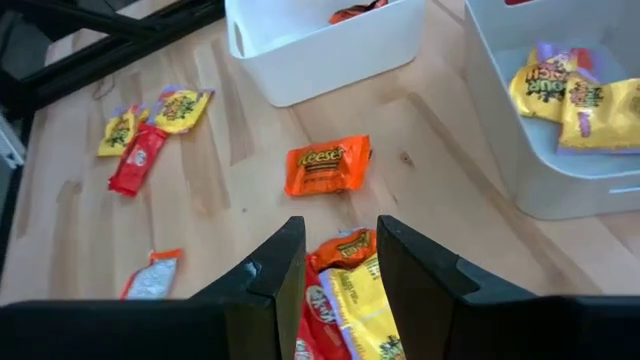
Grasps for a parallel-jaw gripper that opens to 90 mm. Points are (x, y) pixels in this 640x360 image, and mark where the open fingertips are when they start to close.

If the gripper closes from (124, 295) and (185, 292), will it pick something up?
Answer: Yes

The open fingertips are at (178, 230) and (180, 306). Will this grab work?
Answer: No

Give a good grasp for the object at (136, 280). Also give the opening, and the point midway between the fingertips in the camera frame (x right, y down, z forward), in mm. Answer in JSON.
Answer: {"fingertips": [[145, 319], [146, 242]], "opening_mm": 74, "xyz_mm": [-160, 93, 301]}

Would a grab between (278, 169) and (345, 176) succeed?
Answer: No

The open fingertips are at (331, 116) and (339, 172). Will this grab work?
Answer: No

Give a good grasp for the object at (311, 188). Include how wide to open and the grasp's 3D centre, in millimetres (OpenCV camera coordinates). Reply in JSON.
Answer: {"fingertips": [[325, 136], [328, 208]], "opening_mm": 80, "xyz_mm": [8, -8, 309]}

